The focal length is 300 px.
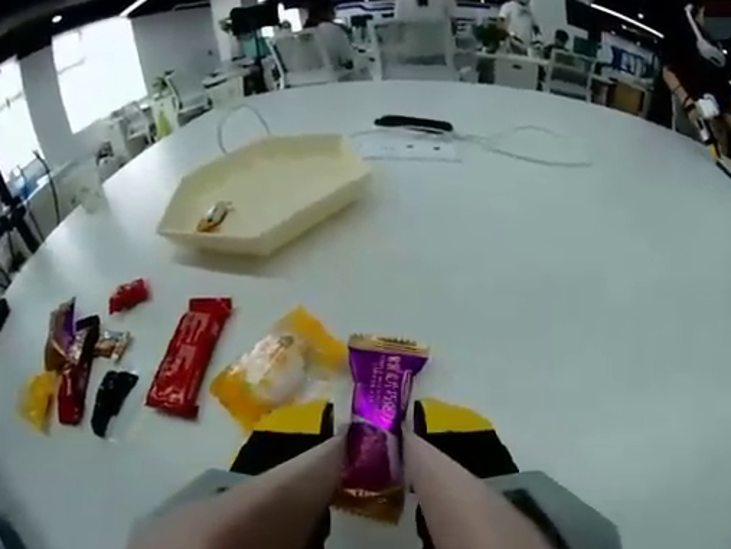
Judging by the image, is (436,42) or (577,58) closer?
(436,42)

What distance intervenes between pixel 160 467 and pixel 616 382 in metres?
0.255

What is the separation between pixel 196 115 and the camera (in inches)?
112.38

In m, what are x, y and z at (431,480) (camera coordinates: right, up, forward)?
(0.018, -0.057, 0.069)

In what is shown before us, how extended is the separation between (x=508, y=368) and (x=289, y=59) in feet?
7.058

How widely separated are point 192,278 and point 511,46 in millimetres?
3391

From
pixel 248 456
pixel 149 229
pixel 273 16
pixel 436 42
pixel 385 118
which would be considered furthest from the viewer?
pixel 273 16

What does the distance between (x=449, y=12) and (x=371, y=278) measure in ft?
7.133

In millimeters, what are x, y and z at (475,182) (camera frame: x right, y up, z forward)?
(109, 91, 280)

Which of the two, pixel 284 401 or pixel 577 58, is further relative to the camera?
pixel 577 58

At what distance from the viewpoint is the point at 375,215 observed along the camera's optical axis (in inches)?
9.92

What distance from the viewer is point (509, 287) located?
181mm

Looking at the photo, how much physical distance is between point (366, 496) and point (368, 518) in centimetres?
1.6

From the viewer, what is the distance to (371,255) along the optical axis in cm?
21.6

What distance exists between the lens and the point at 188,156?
1.501 ft

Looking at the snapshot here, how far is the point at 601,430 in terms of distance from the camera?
0.105m

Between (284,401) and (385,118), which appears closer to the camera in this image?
(284,401)

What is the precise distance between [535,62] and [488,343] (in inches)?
106.58

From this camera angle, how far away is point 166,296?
0.206 meters

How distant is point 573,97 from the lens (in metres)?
1.868

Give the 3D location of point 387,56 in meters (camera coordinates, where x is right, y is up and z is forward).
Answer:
(0.112, 1.207, 1.379)

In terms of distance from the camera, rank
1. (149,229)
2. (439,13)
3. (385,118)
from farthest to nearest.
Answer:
(439,13)
(385,118)
(149,229)

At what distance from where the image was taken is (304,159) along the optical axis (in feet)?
1.091
